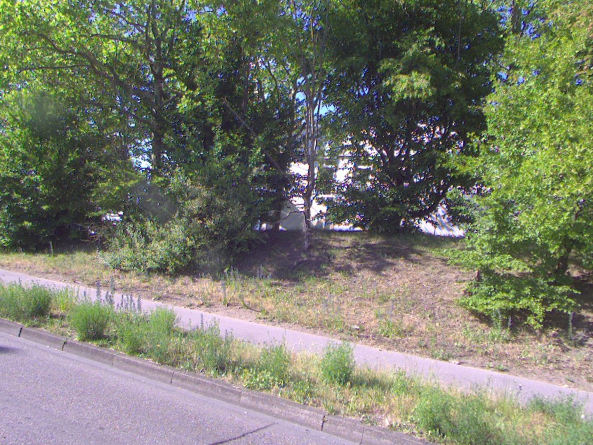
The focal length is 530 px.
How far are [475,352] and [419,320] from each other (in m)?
1.61

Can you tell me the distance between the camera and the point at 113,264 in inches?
562

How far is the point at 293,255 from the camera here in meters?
14.2

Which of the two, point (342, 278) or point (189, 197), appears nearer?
point (342, 278)

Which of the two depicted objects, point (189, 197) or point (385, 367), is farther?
point (189, 197)

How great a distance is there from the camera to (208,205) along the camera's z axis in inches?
562

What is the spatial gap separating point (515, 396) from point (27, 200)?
15.4 m

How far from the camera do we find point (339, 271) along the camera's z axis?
13150 mm

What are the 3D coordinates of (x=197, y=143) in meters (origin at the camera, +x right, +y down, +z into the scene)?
(-2.98, -2.25, 15.87)

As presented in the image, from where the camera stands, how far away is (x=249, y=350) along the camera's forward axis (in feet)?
23.1

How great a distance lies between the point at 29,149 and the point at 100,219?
9.86 feet

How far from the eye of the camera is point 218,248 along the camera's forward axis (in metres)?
13.6

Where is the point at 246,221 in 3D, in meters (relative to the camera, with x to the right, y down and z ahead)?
(-1.42, -0.02, 14.70)

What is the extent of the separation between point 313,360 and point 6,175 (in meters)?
13.3

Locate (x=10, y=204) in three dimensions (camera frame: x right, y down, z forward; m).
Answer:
(-9.07, -0.57, 16.38)

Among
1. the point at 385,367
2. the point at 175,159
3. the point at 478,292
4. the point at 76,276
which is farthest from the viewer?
the point at 175,159

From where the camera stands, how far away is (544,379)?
8.05 meters

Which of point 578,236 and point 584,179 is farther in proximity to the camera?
point 578,236

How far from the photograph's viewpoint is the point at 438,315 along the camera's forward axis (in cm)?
1058

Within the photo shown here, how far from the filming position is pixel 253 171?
52.7ft

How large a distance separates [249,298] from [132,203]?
5571 millimetres

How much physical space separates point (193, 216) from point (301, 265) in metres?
3.14

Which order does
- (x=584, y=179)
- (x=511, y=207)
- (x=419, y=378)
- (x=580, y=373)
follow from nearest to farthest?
(x=419, y=378) → (x=580, y=373) → (x=584, y=179) → (x=511, y=207)
